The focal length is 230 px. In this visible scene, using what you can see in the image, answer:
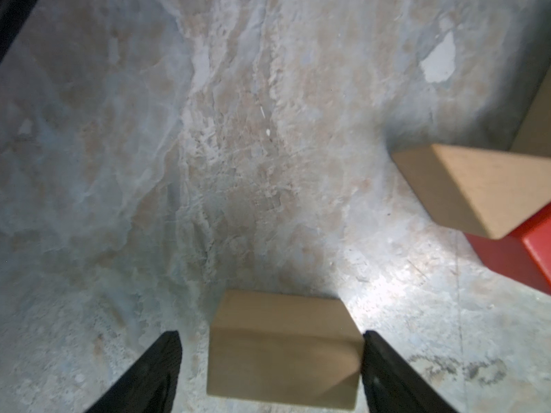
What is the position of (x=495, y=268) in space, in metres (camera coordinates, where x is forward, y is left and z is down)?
(0.107, -0.099, 0.026)

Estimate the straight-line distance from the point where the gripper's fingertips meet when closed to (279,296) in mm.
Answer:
21

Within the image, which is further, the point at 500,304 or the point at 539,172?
the point at 500,304

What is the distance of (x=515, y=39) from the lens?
0.10 m

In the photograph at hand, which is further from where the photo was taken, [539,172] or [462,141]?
[462,141]

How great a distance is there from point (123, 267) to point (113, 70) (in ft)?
0.28

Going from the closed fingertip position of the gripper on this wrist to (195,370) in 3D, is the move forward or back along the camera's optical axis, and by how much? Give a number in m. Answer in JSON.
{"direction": "forward", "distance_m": 0.025}

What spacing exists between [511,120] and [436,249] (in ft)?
0.20

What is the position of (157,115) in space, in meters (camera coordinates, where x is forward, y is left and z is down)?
(0.104, 0.054, -0.038)

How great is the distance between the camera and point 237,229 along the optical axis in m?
0.11

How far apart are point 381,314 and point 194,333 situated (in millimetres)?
96

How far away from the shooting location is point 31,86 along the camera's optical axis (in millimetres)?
102

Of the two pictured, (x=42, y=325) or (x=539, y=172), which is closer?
(x=539, y=172)

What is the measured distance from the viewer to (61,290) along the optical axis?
0.372ft

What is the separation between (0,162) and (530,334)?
27.1 cm

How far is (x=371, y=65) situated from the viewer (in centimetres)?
10.3

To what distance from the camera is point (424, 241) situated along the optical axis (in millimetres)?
113

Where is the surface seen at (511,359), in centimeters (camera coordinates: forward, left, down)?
(12.0, -12.0, 7.3)

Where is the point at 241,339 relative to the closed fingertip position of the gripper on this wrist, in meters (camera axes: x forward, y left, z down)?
(-0.009, 0.010, -0.005)

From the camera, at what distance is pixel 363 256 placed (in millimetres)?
113

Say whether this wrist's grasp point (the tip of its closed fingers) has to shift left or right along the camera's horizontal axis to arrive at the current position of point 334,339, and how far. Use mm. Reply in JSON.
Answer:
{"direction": "right", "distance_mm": 25}

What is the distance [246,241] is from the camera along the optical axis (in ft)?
0.37

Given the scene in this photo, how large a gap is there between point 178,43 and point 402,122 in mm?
103

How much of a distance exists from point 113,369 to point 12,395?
2.38 inches

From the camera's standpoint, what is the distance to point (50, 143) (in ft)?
0.34
